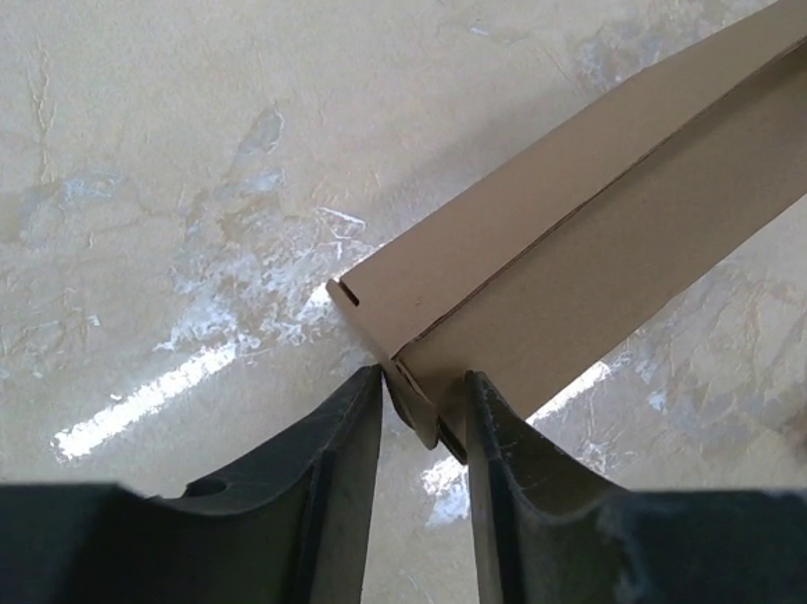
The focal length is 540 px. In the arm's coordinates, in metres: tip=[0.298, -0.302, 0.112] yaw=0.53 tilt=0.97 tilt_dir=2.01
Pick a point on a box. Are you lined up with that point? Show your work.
Box: at (519, 284)
Going straight down, the gripper lands at: (422, 381)
Offset right in the image ≈ 0.028 m
Offset up in the image ≈ 0.028 m
Image right, in the arm's axes = (cos(yaw), sin(yaw)) = (cos(0.53), sin(0.53)) = (0.863, 0.506)
Image up, in the arm's axes = (-sin(yaw), cos(yaw)) = (-0.506, 0.863)
Move = offset right × image right + offset up × image up = 0.028 × (0.863, 0.506) + 0.028 × (-0.506, 0.863) = (0.010, 0.038) m
Goal = tip + move = (0.298, -0.302) + (0.010, 0.038) = (0.308, -0.264) m
Distance to move = √(0.010² + 0.038²) = 0.039 m
Lined up (within 0.02 m)? 0.039 ≥ 0.02, so no
